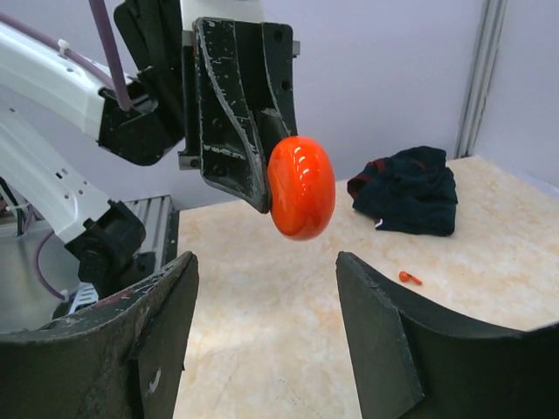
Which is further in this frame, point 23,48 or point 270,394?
point 270,394

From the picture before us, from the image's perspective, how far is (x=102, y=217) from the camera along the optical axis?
432mm

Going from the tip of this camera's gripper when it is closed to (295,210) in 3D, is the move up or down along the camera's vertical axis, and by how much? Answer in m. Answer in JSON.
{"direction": "up", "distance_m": 0.021}

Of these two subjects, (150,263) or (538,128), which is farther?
(538,128)

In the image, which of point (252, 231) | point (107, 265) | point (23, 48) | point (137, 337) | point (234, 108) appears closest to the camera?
point (137, 337)

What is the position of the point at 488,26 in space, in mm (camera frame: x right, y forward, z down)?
(433, 700, -384)

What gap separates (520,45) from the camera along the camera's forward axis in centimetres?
66.5

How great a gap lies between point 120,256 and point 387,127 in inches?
25.00

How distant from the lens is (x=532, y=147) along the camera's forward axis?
0.687 metres

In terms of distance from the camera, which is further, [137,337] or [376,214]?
[376,214]

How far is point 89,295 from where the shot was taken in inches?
20.80

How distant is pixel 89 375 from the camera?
0.061 meters

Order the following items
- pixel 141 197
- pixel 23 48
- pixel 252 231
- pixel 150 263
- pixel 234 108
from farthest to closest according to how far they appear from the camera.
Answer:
pixel 141 197
pixel 252 231
pixel 150 263
pixel 23 48
pixel 234 108

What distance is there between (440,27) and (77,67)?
0.694 meters

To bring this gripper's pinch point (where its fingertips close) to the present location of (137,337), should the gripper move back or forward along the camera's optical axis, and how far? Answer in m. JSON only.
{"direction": "back", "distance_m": 0.066}

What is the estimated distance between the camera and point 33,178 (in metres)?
0.391

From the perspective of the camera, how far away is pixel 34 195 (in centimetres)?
39.9

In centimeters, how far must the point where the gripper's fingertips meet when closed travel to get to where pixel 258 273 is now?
40.0

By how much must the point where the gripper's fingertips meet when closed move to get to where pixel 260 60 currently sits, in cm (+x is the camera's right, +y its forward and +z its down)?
(-0.8, 7.1, -11.8)

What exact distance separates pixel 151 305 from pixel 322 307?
0.406 m

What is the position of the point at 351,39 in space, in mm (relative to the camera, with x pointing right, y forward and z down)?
(144, 680, -346)

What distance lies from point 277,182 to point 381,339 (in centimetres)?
8.7

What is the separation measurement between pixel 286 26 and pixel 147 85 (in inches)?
5.70

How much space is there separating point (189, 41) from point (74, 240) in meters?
0.317

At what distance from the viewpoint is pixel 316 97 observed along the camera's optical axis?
728mm

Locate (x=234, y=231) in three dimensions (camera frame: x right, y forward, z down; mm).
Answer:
(-84, 640, 36)

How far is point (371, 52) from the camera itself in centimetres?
70.2
